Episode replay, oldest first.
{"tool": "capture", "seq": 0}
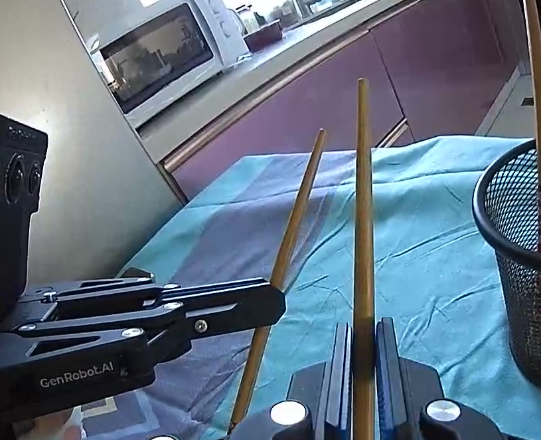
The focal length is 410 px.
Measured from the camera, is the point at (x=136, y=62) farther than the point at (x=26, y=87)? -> Yes.
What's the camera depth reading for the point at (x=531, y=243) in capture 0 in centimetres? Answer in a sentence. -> The camera is separated from the point at (x=531, y=243) in capture 0 by 16.0 centimetres.
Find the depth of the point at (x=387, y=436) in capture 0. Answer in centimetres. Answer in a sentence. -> The camera sees the point at (x=387, y=436) in capture 0 at a depth of 7.0 centimetres.
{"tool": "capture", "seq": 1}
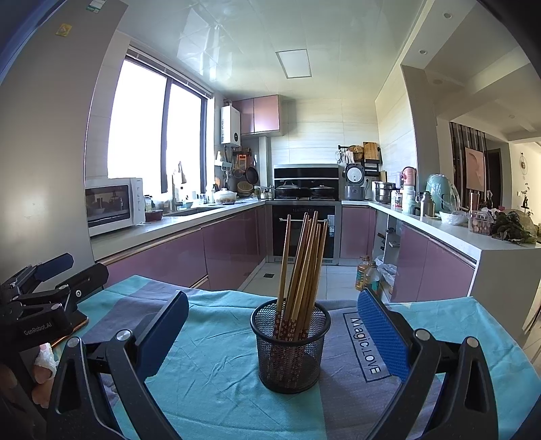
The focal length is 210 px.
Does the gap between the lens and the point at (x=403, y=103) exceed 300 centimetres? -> No.
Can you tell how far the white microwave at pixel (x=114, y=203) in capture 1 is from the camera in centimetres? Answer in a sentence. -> The camera's distance to the white microwave at pixel (x=114, y=203) in capture 1 comes out to 73.6 centimetres.
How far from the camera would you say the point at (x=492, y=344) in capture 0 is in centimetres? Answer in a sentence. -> Measured from the camera, the point at (x=492, y=344) in capture 0 is 18.7 centimetres away.
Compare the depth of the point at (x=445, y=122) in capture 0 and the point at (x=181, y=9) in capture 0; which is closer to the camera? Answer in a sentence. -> Of the point at (x=445, y=122) in capture 0 and the point at (x=181, y=9) in capture 0, the one in front from the camera's view is the point at (x=181, y=9) in capture 0.
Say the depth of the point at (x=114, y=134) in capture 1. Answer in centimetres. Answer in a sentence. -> In camera coordinates, the point at (x=114, y=134) in capture 1 has a depth of 101.8 centimetres.
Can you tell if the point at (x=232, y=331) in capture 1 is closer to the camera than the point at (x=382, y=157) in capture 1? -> Yes.
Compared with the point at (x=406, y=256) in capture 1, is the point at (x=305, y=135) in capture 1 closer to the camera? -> No.
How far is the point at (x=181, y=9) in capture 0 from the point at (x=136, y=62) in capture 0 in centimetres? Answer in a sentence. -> The point at (x=136, y=62) in capture 0 lies at a distance from the point at (x=181, y=9) in capture 0 of about 17.4 centimetres.
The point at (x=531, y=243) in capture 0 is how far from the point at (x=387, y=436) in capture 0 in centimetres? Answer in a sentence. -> The 3D distance between the point at (x=387, y=436) in capture 0 and the point at (x=531, y=243) in capture 0 comes to 13.7 centimetres.
